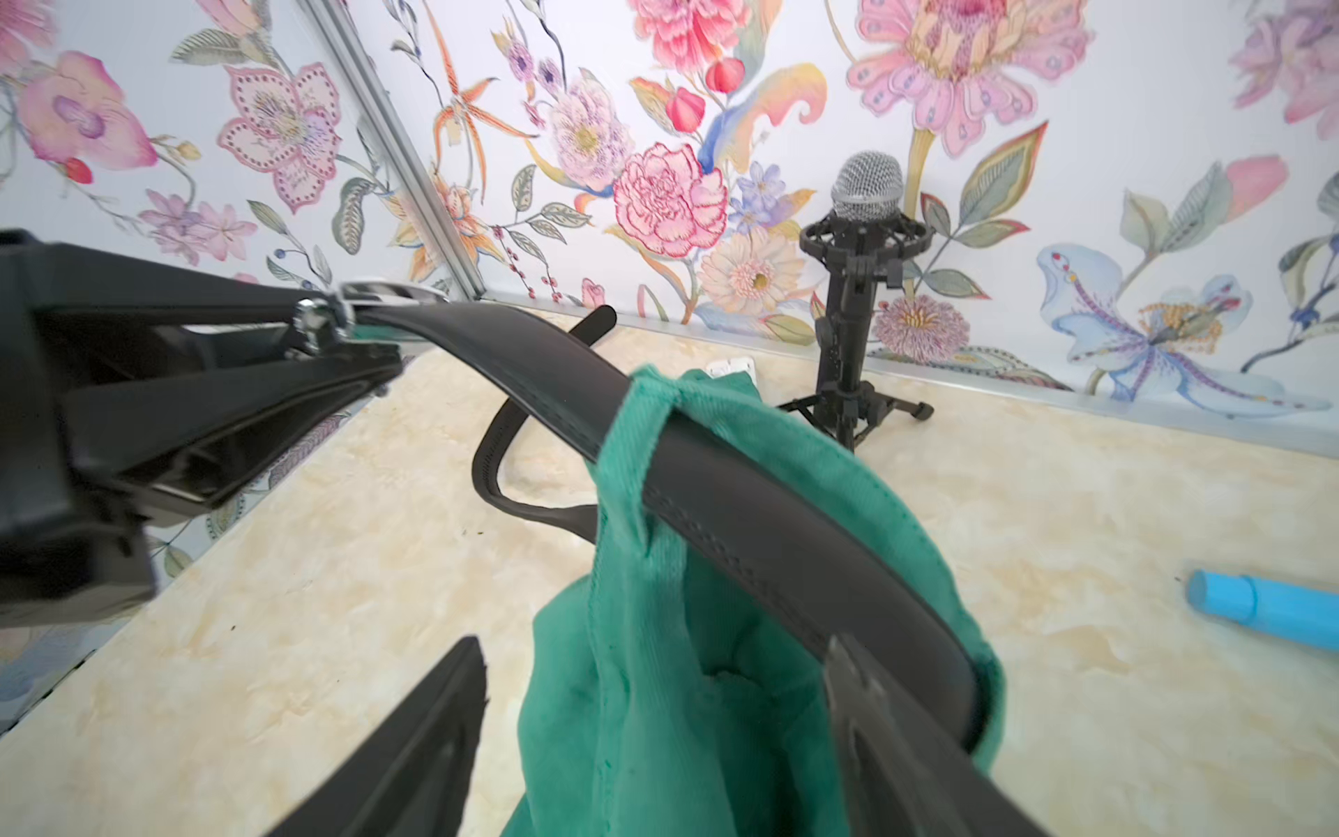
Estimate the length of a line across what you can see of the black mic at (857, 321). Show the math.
Physical size ≈ 22.7 cm
Endpoints: (857, 153), (857, 443)
Size in pixels = 443 − 153 = 290 px
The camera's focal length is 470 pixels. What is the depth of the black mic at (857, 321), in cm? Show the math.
Distance = focal length × physical size ÷ size in pixels = 470 × 22.7 ÷ 290 = 36.8 cm
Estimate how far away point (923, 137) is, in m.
0.39
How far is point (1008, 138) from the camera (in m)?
0.36
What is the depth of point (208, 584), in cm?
52.5
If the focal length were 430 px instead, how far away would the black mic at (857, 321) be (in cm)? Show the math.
Distance = focal length × physical size ÷ size in pixels = 430 × 22.7 ÷ 290 = 33.7 cm
